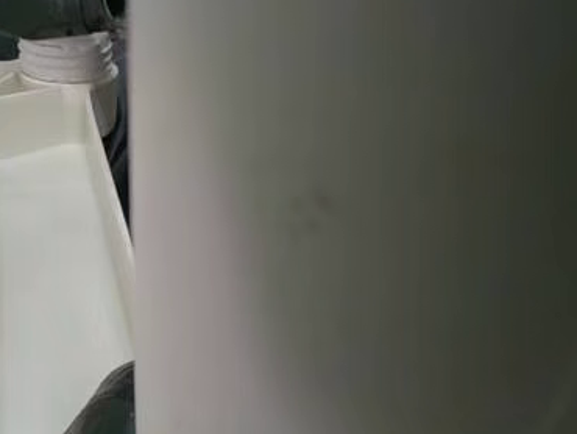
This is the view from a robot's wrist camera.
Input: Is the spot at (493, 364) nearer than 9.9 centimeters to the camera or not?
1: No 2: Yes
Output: 2
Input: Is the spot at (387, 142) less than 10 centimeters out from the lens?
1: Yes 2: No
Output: 1
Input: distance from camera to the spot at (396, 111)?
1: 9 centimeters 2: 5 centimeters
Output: 2
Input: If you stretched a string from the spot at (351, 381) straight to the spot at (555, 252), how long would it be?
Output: 2 centimeters
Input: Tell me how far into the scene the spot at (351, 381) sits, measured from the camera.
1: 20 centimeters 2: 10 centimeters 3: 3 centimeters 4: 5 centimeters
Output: 4
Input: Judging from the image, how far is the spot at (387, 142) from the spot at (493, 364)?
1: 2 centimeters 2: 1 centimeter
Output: 1
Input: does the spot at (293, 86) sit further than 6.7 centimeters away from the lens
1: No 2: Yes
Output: 1
